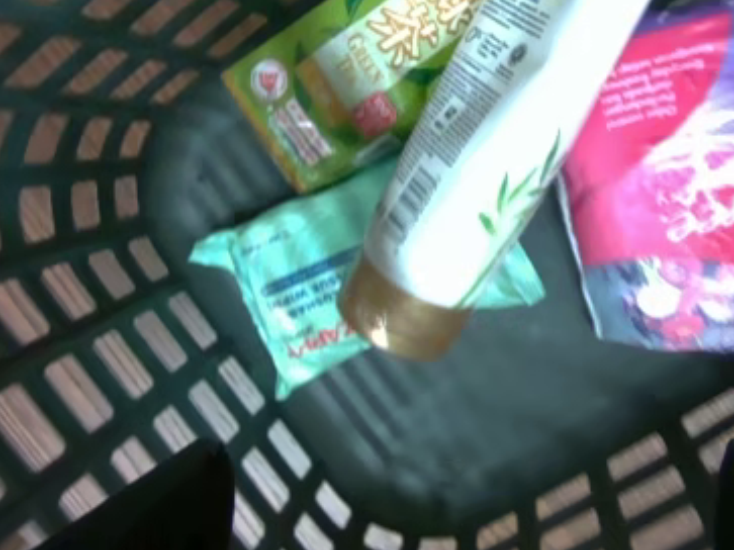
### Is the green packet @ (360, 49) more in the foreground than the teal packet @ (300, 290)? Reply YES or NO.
YES

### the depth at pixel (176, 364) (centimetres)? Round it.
28 cm

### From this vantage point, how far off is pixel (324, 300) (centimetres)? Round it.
28 cm

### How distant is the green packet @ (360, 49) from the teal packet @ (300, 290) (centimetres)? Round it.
10 cm

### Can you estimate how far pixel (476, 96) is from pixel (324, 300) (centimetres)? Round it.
12 cm

